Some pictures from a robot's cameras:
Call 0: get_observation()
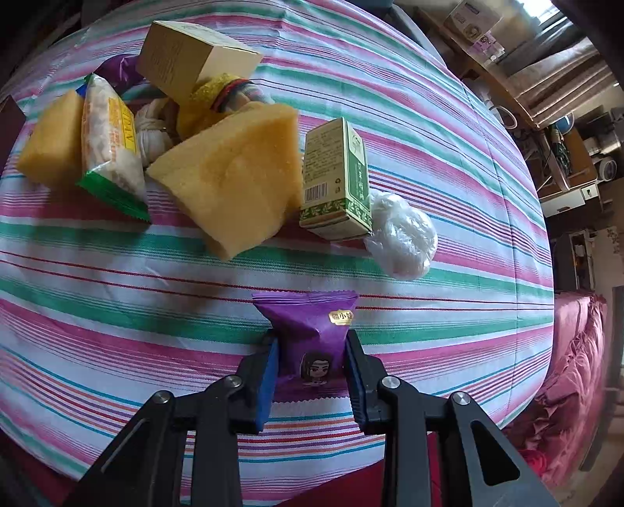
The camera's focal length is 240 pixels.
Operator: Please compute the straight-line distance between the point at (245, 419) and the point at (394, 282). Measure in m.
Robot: 0.144 m.
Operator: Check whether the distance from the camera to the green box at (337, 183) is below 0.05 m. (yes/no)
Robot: No.
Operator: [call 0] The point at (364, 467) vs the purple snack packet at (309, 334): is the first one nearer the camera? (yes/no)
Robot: No.
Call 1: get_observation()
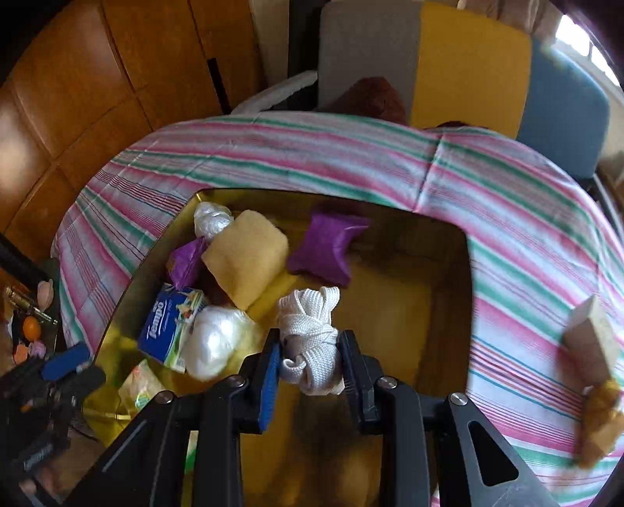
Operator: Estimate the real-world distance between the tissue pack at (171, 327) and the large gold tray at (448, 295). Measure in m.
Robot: 0.236 m.
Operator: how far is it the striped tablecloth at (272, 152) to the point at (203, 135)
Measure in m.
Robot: 0.238 m.
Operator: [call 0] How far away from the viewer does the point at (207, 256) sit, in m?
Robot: 0.138 m.
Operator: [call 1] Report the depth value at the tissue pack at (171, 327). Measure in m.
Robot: 0.176 m.
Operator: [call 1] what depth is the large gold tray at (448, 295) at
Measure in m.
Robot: 0.178 m.
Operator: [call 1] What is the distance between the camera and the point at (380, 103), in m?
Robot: 0.583 m.
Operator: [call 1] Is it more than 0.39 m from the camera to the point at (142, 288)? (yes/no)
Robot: No.
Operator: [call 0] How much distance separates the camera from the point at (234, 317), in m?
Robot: 0.137 m.
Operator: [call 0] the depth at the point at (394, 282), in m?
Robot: 0.172 m.
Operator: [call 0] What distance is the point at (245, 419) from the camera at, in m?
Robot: 0.060 m.
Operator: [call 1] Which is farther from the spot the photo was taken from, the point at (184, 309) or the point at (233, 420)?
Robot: The point at (184, 309).
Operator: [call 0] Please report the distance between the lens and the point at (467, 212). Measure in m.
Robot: 0.217 m.
